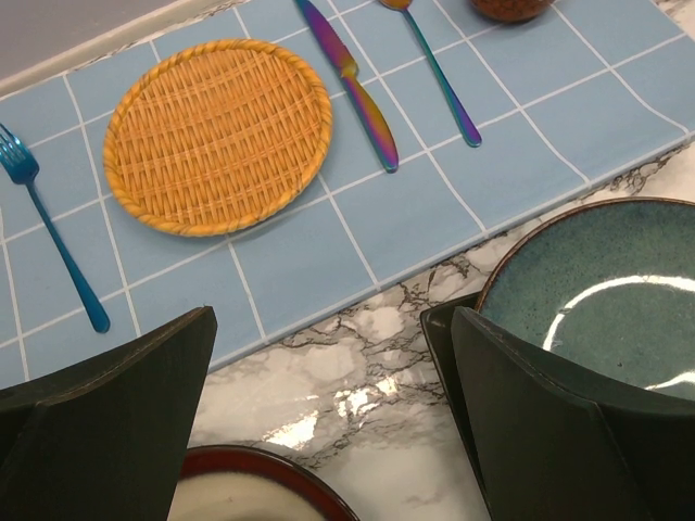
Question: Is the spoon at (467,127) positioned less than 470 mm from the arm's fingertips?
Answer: Yes.

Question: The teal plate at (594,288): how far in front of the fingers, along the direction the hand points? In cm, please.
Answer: Approx. 7.0 cm.

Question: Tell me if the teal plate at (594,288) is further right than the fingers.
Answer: Yes.

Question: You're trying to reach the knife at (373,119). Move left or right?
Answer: Right.

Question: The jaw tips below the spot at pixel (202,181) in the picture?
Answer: Yes.

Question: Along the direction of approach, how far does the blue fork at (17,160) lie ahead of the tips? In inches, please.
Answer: Approx. 8.1 in.

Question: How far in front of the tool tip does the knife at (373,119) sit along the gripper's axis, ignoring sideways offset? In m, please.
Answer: Approx. 0.220 m.

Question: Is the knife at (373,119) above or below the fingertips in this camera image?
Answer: Above.

